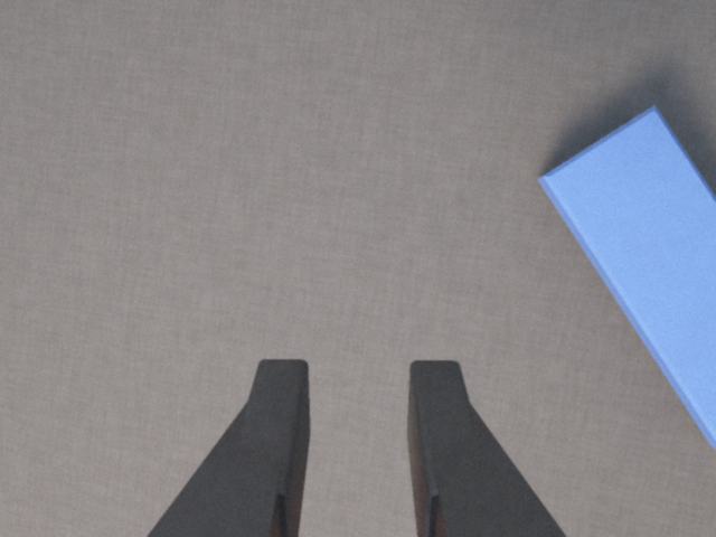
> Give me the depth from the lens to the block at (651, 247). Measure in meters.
Roughly 0.202m
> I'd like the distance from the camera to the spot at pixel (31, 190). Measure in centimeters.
Roughly 27.3cm
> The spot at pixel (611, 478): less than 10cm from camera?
No
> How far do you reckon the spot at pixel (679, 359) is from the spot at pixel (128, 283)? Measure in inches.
Roughly 8.6in
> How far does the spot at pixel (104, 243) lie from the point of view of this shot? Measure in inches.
Roughly 10.5in
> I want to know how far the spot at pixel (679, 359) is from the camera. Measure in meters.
Roughly 0.203m
